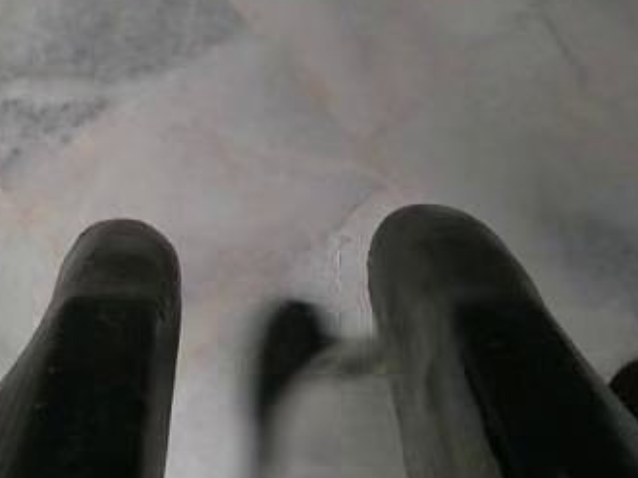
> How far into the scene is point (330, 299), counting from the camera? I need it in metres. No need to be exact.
Approximately 0.64 metres.
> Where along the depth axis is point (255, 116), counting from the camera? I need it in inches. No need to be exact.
Approximately 25 inches.
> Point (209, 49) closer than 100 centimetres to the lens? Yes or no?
yes
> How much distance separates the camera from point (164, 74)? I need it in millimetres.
About 625 millimetres.
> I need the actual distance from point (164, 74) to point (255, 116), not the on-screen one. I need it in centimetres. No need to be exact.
Somewhere around 8 centimetres.
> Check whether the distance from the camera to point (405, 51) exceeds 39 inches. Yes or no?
no
